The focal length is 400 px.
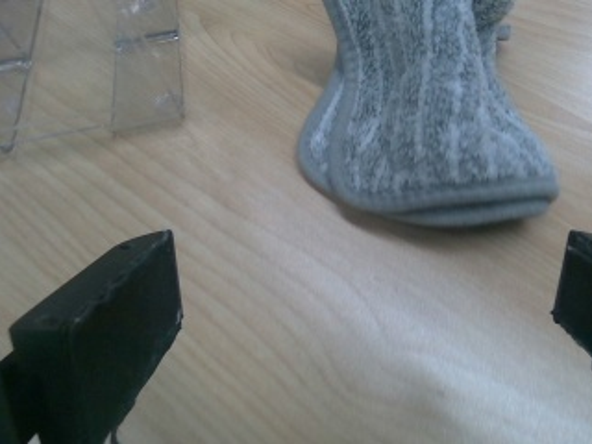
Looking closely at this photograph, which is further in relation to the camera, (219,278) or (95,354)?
(219,278)

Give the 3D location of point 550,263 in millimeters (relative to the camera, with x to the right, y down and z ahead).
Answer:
(116, 19, 173)

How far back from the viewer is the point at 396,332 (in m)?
0.17

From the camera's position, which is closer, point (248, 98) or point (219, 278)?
point (219, 278)

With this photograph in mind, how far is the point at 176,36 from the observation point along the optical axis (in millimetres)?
275

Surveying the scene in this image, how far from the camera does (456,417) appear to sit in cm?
15.0

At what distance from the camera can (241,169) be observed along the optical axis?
8.54 inches

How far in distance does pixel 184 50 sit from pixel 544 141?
0.739 feet

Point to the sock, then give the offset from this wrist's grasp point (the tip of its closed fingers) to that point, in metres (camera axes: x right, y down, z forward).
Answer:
[430, 119], offset (0.038, -0.050, 0.054)

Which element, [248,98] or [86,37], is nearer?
[248,98]

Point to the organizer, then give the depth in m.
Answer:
(58,74), 0.268 m

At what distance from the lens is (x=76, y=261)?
202 mm

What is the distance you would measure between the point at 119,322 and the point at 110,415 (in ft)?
0.05

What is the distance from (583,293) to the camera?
77mm

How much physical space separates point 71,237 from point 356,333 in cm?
14.8

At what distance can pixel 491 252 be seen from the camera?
17.9 cm

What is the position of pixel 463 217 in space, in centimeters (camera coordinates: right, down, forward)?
(7.2, -0.2, 16.6)

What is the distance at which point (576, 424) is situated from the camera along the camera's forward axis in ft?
0.47

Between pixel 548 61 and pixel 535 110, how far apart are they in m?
0.04
